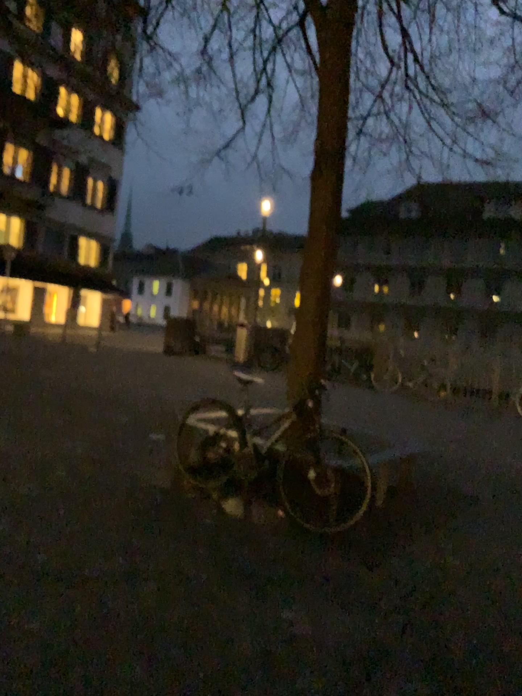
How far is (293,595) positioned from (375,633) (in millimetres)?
443

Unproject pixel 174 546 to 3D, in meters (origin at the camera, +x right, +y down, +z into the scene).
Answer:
(-0.48, 1.15, 3.28)

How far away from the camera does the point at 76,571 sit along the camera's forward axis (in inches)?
112

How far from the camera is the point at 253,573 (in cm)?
308

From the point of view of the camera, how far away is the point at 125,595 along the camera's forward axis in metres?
2.67

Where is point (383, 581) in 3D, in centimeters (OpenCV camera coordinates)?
(68, 132, 321)

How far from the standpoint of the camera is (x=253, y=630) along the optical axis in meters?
2.50

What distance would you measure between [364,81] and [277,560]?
3045 mm

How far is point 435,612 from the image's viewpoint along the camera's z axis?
115 inches

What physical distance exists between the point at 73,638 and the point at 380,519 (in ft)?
8.62

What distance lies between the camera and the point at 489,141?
4340 mm

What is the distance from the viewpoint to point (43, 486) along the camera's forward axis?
3.94 m

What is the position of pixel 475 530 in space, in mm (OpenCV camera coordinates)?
(1607, 1413, 4359)

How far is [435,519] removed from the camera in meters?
4.49

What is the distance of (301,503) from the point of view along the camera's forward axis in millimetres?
4418
